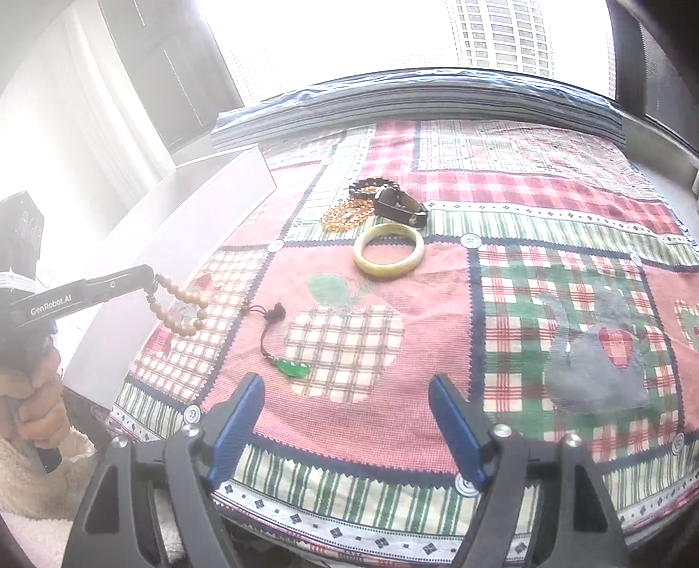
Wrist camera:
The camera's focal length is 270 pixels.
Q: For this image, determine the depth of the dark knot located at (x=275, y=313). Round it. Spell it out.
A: Twenty-eight centimetres
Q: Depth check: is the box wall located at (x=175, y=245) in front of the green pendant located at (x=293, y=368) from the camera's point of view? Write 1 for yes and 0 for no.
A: 0
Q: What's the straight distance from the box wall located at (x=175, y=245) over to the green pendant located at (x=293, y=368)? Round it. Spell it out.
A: Twenty-six centimetres
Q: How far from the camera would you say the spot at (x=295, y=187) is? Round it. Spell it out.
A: Forty-four centimetres
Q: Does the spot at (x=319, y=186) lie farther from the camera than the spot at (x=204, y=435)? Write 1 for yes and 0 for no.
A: 1
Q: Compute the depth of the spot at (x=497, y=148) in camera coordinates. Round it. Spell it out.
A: Thirty-eight centimetres
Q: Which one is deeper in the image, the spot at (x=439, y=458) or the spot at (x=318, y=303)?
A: The spot at (x=318, y=303)
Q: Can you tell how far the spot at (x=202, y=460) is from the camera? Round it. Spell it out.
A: Six centimetres
